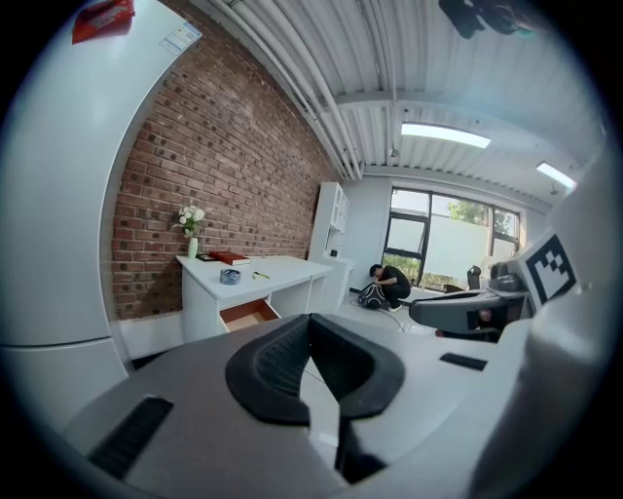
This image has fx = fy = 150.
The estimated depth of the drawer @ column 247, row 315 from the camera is 0.720 m.
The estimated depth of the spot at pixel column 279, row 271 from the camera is 0.964 m.
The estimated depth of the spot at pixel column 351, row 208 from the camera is 3.190 m.
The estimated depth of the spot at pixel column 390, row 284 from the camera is 2.294 m.
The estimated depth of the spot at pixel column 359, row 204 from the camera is 3.134 m.
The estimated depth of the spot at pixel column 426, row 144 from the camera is 1.806 m.
